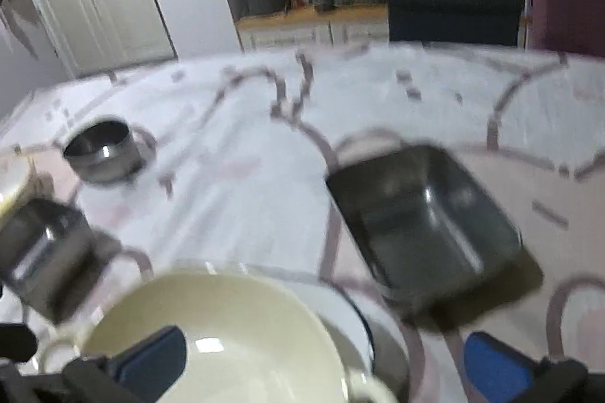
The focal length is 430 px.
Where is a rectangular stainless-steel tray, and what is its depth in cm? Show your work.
Pixel: (422, 223)
Edges: (360, 254), (482, 187)
Size in pixels = sqrt((482 - 360)^2 + (254 - 187)^2) = 139 px
Physical size: about 10.6 cm
Depth = focal length * physical size / size in pixels = 430 * 10.6 / 139 = 32.8 cm
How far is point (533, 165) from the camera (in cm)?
36.9
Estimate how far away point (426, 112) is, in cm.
44.3
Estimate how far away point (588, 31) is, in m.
1.450
